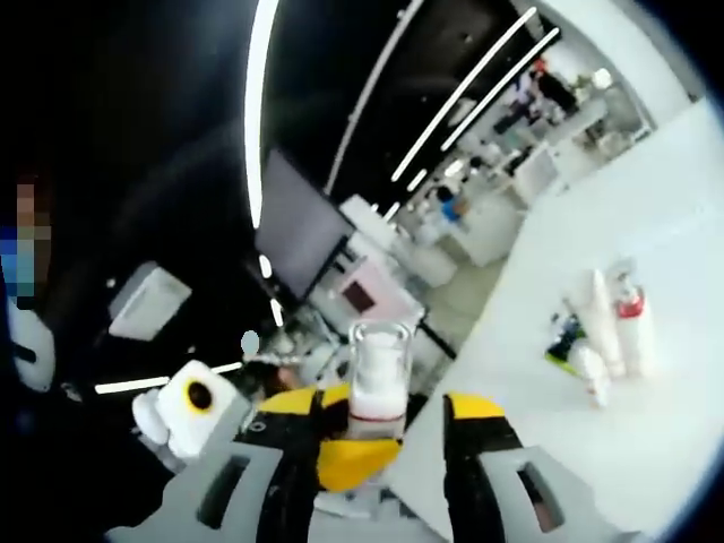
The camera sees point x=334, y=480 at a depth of 8.7 centimetres.
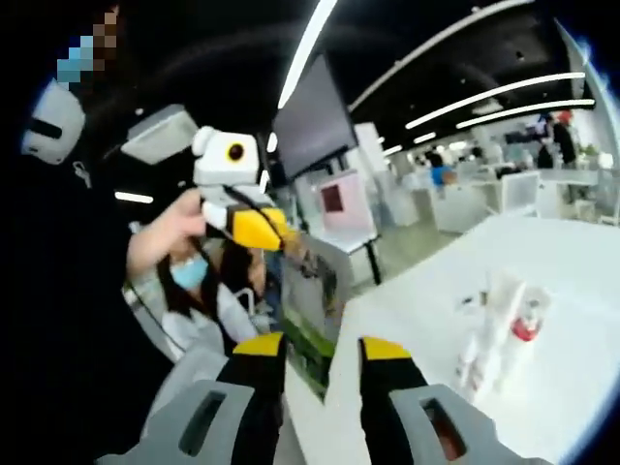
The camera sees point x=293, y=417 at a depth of 25.8 centimetres.
